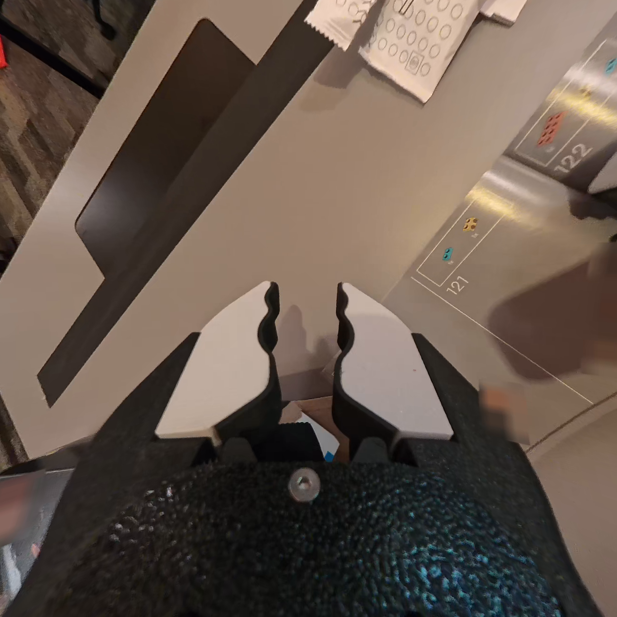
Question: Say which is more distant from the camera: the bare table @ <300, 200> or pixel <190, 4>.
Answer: pixel <190, 4>

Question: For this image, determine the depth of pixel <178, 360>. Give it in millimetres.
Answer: approximately 80 millimetres

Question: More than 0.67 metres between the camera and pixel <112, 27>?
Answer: yes

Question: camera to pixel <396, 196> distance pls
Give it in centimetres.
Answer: approximately 18 centimetres

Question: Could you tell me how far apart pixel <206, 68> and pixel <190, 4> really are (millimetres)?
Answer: approximately 64 millimetres

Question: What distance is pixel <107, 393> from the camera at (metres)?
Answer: approximately 0.29 metres

